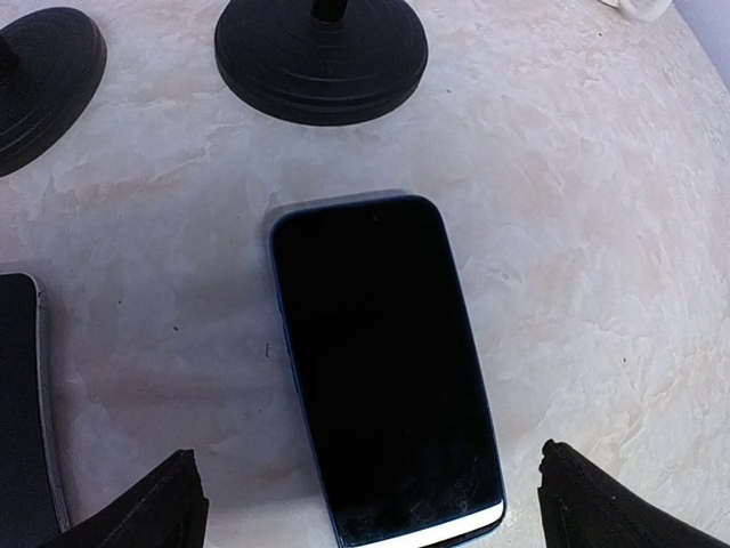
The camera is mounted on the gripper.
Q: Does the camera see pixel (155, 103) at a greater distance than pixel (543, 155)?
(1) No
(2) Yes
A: 1
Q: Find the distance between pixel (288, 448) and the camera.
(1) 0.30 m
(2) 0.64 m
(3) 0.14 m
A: 3
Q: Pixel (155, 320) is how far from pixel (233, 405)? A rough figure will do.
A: 0.04 m
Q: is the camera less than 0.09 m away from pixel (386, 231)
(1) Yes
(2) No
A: 2
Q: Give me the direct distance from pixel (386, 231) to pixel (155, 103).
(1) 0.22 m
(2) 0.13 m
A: 2
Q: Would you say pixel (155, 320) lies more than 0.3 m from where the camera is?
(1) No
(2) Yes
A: 1
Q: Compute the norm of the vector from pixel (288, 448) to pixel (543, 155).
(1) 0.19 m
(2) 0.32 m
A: 1
